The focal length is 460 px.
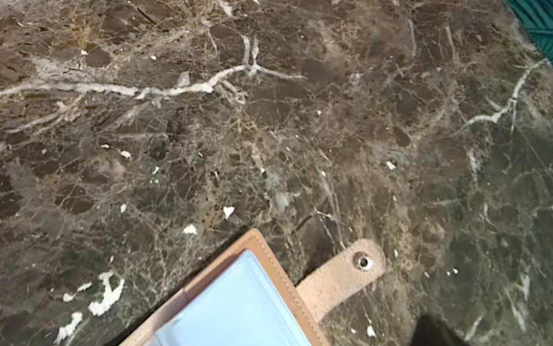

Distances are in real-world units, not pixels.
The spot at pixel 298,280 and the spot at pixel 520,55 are 0.396 meters apart.
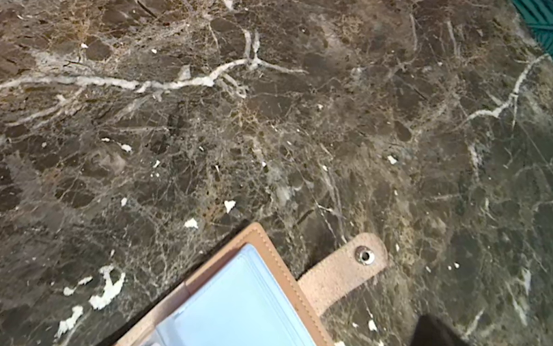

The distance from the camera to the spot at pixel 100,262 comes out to 0.231 meters.
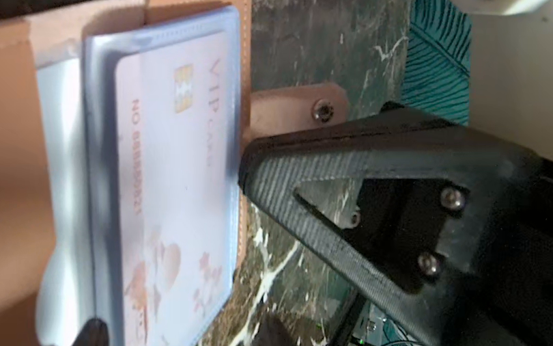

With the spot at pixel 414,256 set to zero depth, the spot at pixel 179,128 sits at -0.055 meters.
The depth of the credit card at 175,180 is 0.126 meters.
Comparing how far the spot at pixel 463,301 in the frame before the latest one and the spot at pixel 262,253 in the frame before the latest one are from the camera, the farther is the spot at pixel 463,301 in the frame before the latest one.
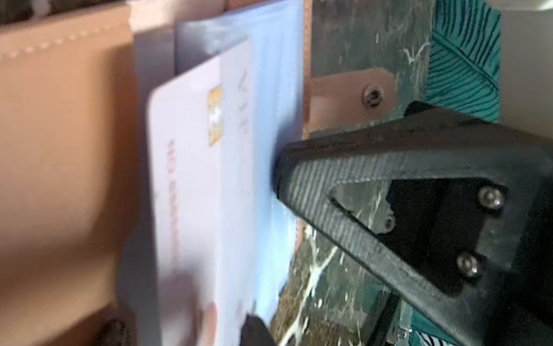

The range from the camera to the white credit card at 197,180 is 0.098 meters.
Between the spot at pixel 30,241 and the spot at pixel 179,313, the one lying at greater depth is the spot at pixel 179,313.
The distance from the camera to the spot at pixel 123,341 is 0.088 meters.
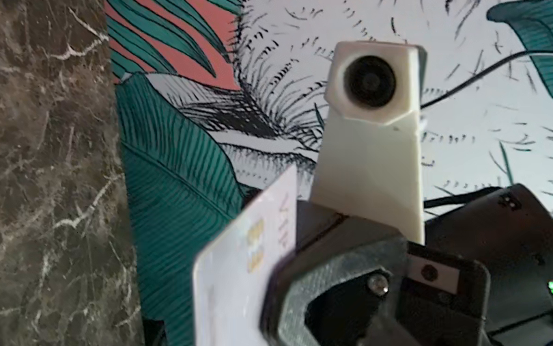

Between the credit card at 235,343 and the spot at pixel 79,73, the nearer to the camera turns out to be the credit card at 235,343.
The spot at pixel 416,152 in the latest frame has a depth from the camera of 0.214 meters.
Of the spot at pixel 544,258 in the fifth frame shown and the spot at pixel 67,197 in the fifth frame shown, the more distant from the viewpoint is the spot at pixel 67,197 in the fifth frame shown.
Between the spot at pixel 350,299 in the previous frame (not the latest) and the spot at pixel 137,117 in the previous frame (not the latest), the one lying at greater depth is the spot at pixel 350,299 in the previous frame (not the latest).
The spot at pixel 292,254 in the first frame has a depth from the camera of 0.306 meters.
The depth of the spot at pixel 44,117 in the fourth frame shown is 0.065 meters.
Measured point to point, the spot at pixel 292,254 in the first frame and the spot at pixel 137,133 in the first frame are 0.118 meters apart.
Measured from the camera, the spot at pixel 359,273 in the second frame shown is 0.303 meters away.
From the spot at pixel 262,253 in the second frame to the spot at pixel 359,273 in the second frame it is 0.061 meters.
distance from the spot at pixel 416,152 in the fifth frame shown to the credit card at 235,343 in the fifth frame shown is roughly 0.122 meters
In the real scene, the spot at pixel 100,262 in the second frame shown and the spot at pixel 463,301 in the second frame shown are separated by 0.258 meters, point to point.
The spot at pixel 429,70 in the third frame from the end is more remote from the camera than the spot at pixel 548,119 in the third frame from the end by 0.492 meters.
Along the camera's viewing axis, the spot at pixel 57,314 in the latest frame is 0.414 meters out.
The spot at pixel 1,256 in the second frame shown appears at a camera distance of 0.205 meters.
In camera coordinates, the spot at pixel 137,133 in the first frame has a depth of 0.265 meters.
